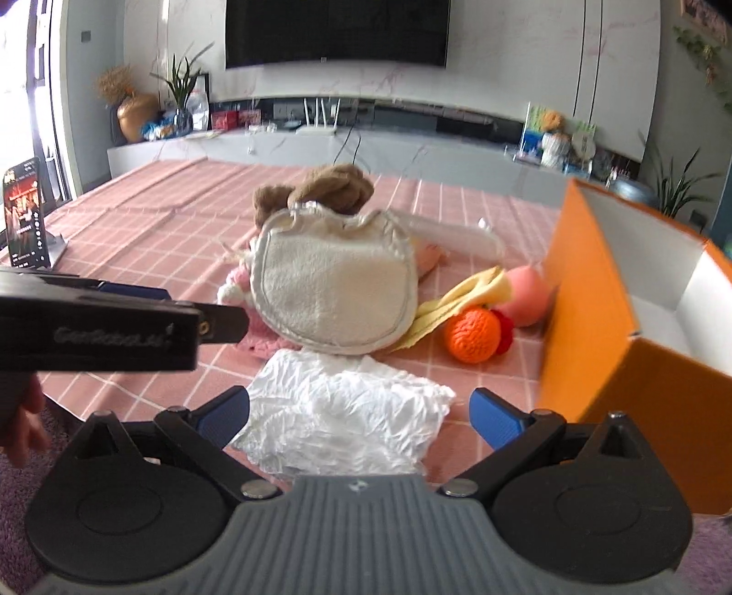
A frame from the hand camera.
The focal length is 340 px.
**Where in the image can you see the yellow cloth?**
(462, 297)

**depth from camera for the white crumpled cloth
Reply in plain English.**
It's about 17.8 cm away.

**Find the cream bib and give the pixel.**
(334, 293)

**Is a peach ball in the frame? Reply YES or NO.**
YES

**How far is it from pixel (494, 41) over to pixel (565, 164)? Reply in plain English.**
That's roughly 71.8 cm.

